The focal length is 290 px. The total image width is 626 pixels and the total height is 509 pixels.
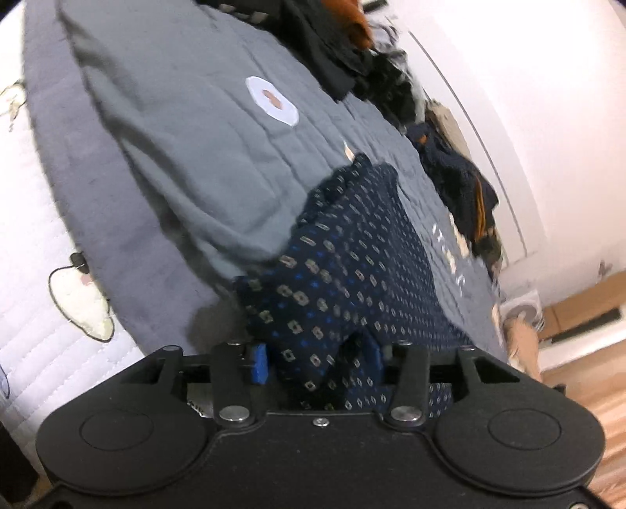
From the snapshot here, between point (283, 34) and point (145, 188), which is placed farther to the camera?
point (283, 34)

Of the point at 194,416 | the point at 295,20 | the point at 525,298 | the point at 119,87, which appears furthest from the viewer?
the point at 525,298

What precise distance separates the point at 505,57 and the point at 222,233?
2096mm

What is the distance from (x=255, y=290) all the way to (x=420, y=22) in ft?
6.835

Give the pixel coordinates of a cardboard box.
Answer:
[587, 298]

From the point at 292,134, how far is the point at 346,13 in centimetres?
31.4

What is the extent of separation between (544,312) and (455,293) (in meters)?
1.936

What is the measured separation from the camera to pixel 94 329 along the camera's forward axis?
0.352ft

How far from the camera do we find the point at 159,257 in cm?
14.7

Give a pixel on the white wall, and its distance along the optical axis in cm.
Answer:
(522, 117), 140.4 cm

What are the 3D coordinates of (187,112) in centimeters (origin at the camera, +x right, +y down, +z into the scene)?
(-9.1, -9.9, 16.7)

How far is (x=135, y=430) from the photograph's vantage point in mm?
47

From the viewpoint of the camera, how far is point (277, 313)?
0.138m

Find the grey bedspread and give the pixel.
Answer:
(372,129)

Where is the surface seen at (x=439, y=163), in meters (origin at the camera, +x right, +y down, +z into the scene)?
(0.405, -0.324, 0.908)

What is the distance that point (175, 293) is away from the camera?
5.83 inches

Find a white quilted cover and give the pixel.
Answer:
(39,235)

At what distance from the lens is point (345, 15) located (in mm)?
360

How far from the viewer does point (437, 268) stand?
0.529m

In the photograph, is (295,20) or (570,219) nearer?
(295,20)

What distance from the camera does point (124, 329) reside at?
0.399ft
